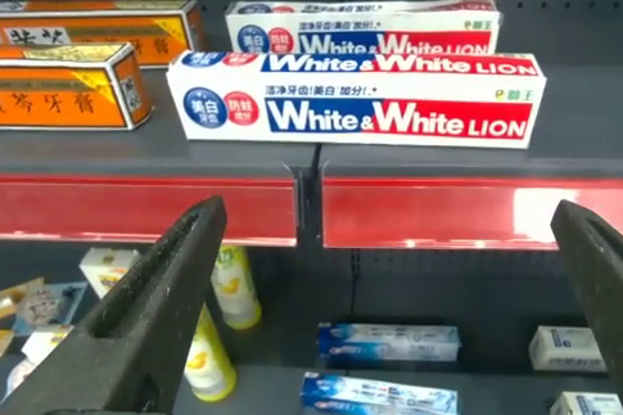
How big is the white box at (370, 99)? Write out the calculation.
Actual span ≈ 20.8 cm
Edge pixels: (172, 97), (539, 101)
Apparent span = sqrt((539 - 172)^2 + (101 - 97)^2) = 367 px
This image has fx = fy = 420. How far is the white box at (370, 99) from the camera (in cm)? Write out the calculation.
Distance from the camera = focal length * actual span / apparent span = 420 * 20.8 / 367 = 23.8 cm
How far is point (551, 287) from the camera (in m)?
0.699
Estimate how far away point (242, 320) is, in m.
0.640
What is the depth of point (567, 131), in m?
0.263
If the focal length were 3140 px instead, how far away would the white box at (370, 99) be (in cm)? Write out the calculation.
Distance from the camera = focal length * actual span / apparent span = 3140 * 20.8 / 367 = 178.0 cm
